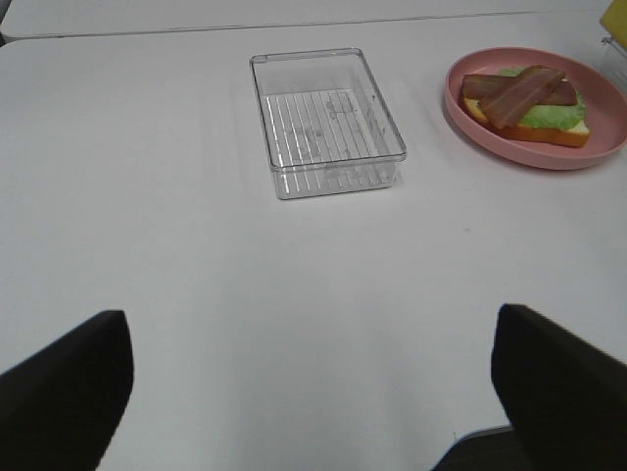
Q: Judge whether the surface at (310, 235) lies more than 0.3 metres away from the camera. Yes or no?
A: Yes.
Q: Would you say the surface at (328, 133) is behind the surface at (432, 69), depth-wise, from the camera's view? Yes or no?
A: No.
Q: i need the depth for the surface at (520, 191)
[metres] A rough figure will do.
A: 0.50 metres.
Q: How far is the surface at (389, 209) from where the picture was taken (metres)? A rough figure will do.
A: 0.48 metres.
